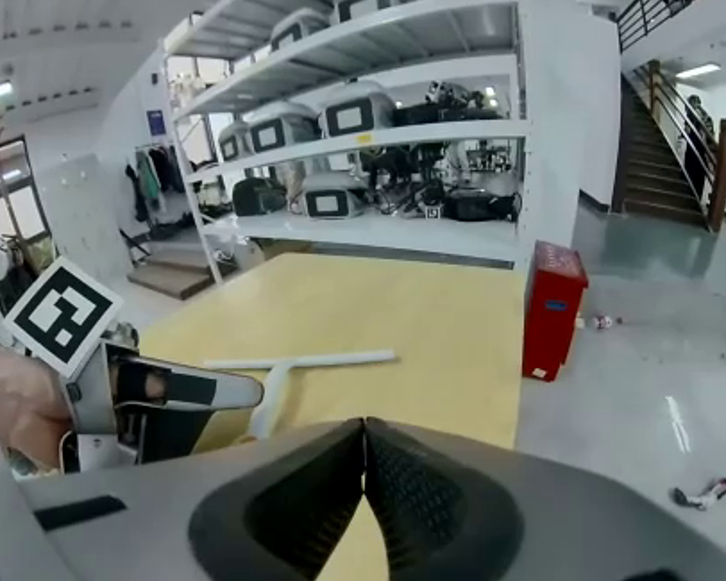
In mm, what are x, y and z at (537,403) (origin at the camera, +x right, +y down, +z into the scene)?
(717, 465, 949)

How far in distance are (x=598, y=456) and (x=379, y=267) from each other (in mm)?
1060

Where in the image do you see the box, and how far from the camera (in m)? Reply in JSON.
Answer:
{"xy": [555, 306], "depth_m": 0.874}

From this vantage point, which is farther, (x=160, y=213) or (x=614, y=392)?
(x=160, y=213)

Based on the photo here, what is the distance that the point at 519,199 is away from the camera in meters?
1.054

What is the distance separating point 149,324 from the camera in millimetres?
1958

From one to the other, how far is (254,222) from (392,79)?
17.144 ft

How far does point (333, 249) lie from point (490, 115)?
1.409 metres

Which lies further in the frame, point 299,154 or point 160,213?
point 160,213

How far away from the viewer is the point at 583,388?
951 millimetres

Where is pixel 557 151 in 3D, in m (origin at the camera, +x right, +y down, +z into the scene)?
(0.832, -0.604, 0.937)

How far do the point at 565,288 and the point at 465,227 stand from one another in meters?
0.466

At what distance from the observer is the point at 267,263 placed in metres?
0.673

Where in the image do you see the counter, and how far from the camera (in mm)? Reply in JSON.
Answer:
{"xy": [405, 306], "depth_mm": 398}

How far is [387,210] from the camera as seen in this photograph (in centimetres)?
139.8

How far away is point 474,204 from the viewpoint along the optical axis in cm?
112.3

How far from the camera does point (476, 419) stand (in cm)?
21.2

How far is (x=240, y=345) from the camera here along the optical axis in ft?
1.171

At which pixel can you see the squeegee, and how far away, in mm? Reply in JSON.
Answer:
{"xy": [333, 356], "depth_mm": 293}

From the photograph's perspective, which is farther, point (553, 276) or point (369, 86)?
point (369, 86)
